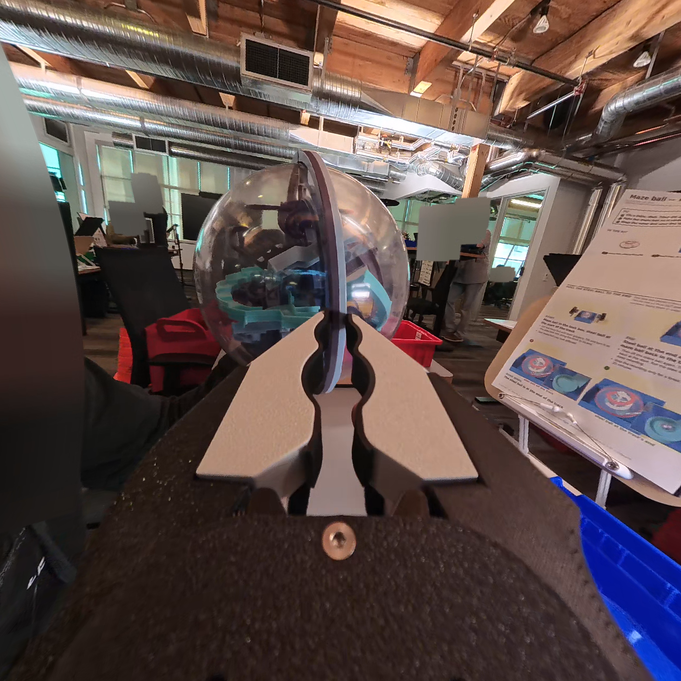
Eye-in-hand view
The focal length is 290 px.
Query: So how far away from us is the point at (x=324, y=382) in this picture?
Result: I'd estimate 0.15m.
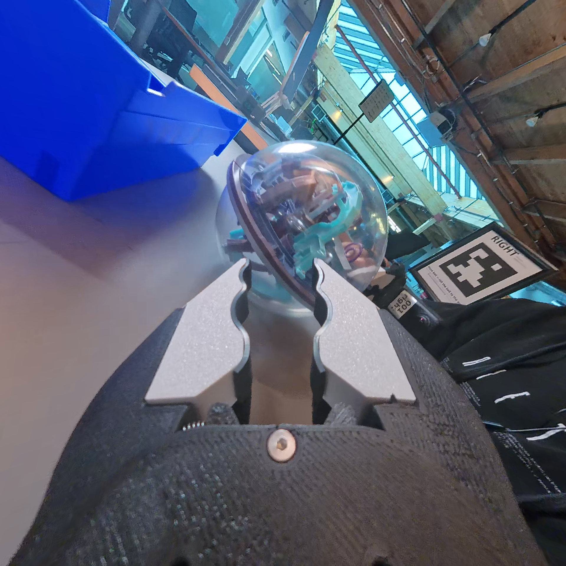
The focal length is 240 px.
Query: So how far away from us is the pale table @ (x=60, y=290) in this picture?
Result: I'd estimate 0.12m.
